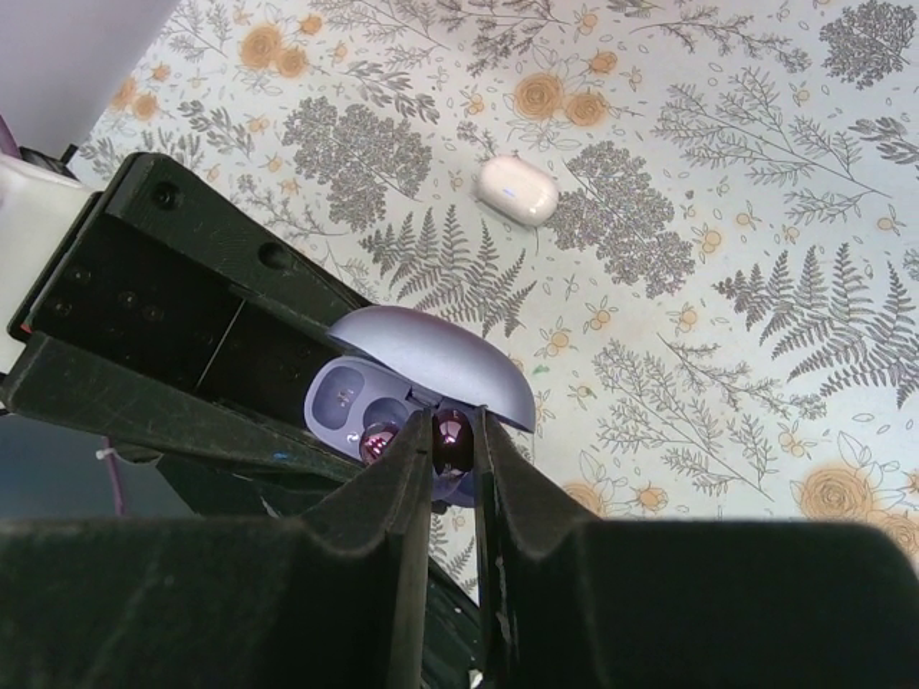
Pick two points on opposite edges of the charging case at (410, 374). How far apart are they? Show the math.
Actual size ≈ 6.0 cm
Opposite edges: (307, 391), (509, 359)
Size in the image = √((509 - 307)² + (391 - 359)²) = 205 px
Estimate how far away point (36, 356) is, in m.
0.143
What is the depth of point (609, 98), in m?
0.437
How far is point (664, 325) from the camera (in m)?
0.413
